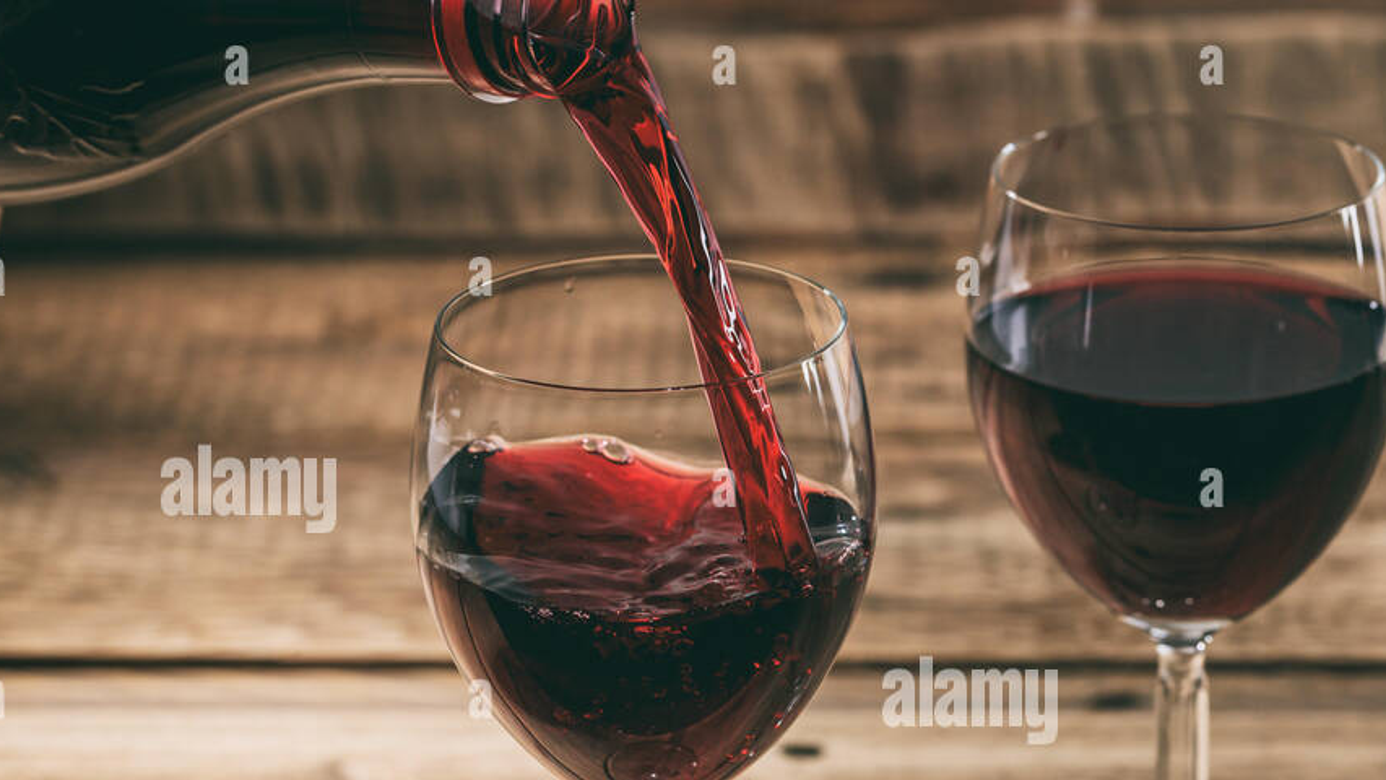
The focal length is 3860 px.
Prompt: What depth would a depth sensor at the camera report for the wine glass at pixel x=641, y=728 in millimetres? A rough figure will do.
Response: 634 mm

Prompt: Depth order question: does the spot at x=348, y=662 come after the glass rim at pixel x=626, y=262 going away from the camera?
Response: Yes

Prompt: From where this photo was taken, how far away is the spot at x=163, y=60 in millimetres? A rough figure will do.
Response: 680 mm

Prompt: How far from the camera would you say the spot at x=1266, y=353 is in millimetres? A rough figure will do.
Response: 706 mm

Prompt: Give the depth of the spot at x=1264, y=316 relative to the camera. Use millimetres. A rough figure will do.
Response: 715 mm

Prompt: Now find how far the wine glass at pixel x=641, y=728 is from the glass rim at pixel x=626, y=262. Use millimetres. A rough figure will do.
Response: 84 mm

